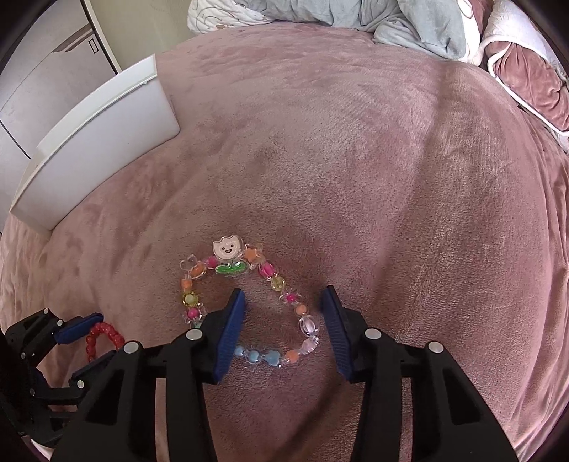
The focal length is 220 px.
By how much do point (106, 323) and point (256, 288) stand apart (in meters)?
0.136

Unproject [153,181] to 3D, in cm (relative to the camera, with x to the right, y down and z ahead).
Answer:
(-13.2, -5.5, 18.9)

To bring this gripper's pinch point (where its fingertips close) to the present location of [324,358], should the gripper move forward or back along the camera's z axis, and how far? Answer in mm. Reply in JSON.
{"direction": "back", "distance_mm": 29}

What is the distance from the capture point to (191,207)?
0.157 metres

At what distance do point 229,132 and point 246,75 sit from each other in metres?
0.174

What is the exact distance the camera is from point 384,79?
20.9 cm

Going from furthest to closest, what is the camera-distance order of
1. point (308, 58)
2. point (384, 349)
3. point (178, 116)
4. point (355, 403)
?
point (308, 58)
point (178, 116)
point (355, 403)
point (384, 349)

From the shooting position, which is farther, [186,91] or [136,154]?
[186,91]

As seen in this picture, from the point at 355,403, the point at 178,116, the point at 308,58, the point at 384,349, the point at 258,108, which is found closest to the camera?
the point at 384,349

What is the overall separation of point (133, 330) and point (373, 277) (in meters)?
0.162

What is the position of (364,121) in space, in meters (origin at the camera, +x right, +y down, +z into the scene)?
(0.073, -0.104, 0.169)

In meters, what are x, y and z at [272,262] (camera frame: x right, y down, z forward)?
(-0.006, 0.015, 0.121)

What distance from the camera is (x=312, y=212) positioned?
0.436ft

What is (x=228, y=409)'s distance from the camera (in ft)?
0.295

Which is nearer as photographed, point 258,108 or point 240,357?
point 240,357

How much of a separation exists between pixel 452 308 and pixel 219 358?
0.383ft

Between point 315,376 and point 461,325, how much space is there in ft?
0.275

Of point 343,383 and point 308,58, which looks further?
point 308,58

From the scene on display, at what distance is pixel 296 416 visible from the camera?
0.091 metres

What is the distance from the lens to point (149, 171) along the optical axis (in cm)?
20.0

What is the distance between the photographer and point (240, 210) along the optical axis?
0.142 m

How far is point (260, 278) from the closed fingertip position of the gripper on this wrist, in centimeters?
2.2

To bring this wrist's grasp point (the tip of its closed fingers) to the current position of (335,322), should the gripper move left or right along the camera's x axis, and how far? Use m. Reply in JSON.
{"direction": "right", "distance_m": 0.021}

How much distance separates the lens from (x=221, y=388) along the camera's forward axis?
0.094 m

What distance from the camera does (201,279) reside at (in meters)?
0.121

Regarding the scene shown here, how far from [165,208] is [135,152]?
0.136 meters

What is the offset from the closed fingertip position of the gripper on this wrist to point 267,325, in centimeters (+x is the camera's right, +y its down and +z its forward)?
(-1.0, 1.0, -2.2)
